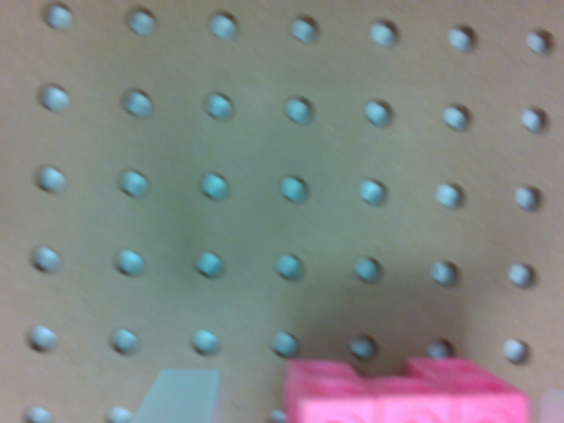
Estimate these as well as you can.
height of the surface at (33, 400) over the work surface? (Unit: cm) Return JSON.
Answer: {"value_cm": 0.0}
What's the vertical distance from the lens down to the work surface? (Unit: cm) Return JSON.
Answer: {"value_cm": 18.9}
